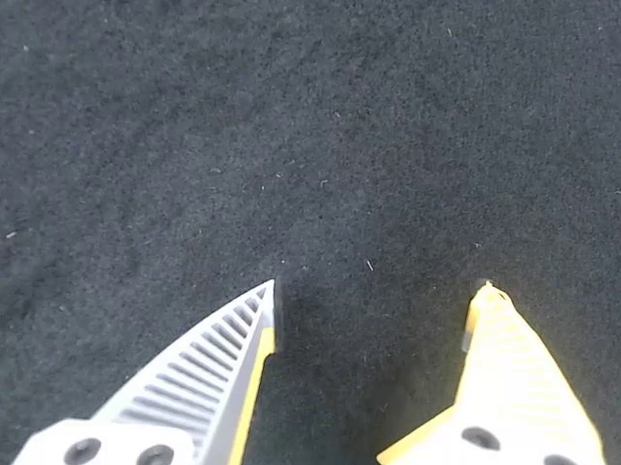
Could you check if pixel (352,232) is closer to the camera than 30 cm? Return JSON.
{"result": true}
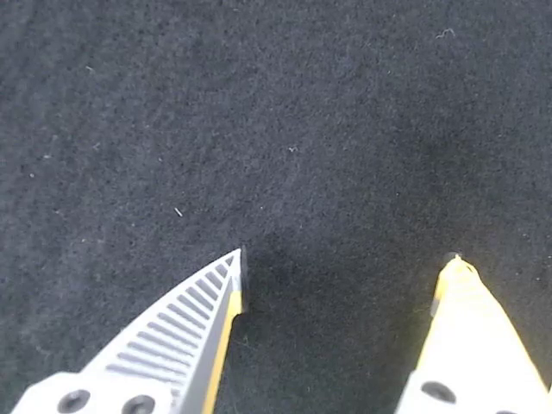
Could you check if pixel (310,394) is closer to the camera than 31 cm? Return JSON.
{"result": true}
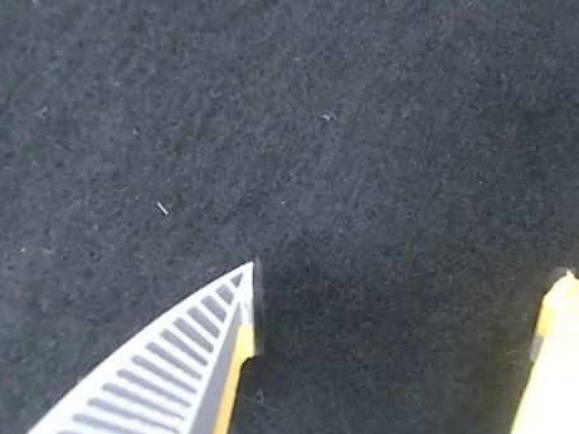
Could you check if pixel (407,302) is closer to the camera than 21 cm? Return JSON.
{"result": true}
